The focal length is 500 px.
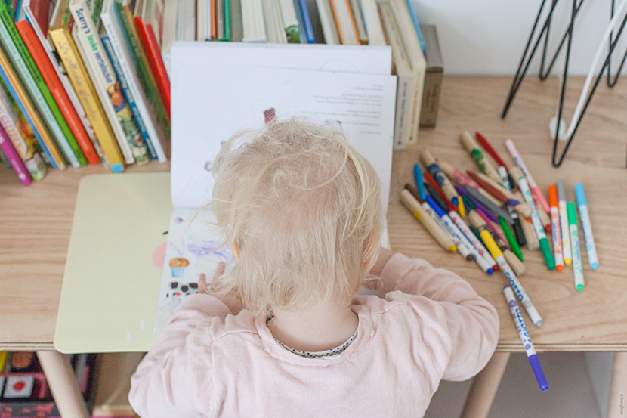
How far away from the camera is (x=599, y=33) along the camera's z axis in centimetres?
109

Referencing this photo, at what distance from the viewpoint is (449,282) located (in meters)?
0.77

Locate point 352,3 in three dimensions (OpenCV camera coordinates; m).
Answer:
(0.07, -0.38, 0.91)

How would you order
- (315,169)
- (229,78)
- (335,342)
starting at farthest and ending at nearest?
(229,78)
(335,342)
(315,169)

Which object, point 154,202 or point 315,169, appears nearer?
point 315,169

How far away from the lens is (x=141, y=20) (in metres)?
0.82

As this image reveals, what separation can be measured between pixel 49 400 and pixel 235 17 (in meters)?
0.84

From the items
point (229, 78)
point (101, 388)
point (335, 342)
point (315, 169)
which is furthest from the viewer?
point (101, 388)

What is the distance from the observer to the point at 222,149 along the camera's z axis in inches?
24.3

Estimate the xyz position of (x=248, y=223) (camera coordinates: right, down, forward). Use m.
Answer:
(-0.07, 0.02, 0.53)

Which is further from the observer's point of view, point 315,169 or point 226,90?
point 226,90

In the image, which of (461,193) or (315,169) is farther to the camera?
(461,193)

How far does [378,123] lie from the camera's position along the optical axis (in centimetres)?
85

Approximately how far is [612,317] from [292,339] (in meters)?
0.50

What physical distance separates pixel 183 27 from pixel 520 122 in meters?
0.70

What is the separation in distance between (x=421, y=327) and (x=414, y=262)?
168 millimetres

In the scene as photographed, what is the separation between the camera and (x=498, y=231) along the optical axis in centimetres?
87

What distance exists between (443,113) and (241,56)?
0.47 meters

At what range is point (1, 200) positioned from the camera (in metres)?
0.92

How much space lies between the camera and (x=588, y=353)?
1387 millimetres

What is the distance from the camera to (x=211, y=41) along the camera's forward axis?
0.85 m

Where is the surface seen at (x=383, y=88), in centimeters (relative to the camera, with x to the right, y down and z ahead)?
(12, -20, 84)

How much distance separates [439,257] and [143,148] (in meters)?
0.59
